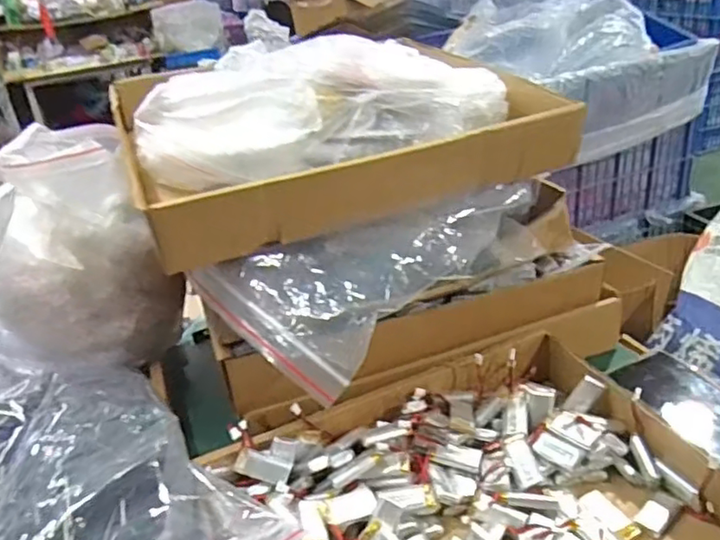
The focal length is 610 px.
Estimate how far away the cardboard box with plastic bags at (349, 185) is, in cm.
55.6
